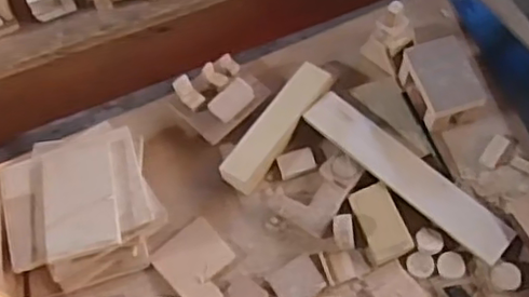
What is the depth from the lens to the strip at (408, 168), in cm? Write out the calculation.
Opposite edges: (316, 102), (505, 251)
Actual size across the view ~ 26.1 cm
Size in the image = sqrt((505 - 316)**2 + (251 - 102)**2) = 241 px
Focal length ~ 670 px
Depth = focal length * actual size / size in the image = 670 * 26.1 / 241 = 72.6 cm
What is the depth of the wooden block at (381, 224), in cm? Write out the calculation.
Opposite edges: (361, 189), (396, 259)
Actual size across the view ~ 8.3 cm
Size in the image = sqrt((396 - 361)**2 + (259 - 189)**2) = 78 px
Depth = focal length * actual size / size in the image = 670 * 8.3 / 78 = 71.3 cm
